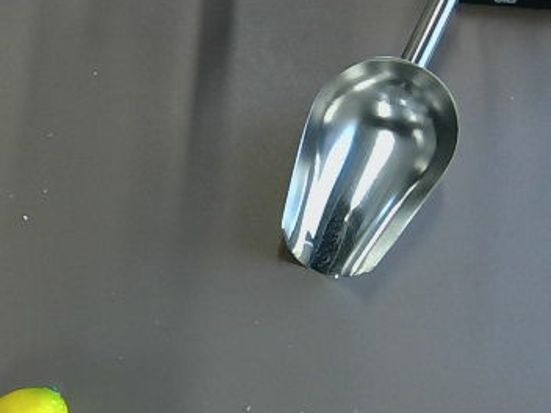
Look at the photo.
Say the depth of point (496, 50). 546 millimetres
In this image, is point (30, 307) over 230 millimetres away from the camera? Answer yes or no. Yes
How far does point (532, 316) lie from the point of view of this shot? 494 millimetres
Please compute the straight-line distance between point (423, 94) and point (284, 32). 119 millimetres
Could you work out the distance between point (30, 307) and point (58, 143)? 120 millimetres
What's the distance to point (284, 32) from the camera position? 542 millimetres
is point (423, 94) closer than 220 millimetres to the camera
Answer yes or no. No
